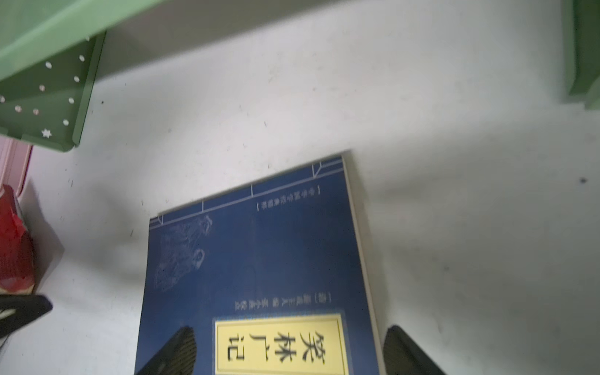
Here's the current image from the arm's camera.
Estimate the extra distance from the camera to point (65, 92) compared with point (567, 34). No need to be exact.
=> 19 centimeters.
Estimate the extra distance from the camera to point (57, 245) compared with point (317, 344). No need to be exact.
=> 16 centimeters.
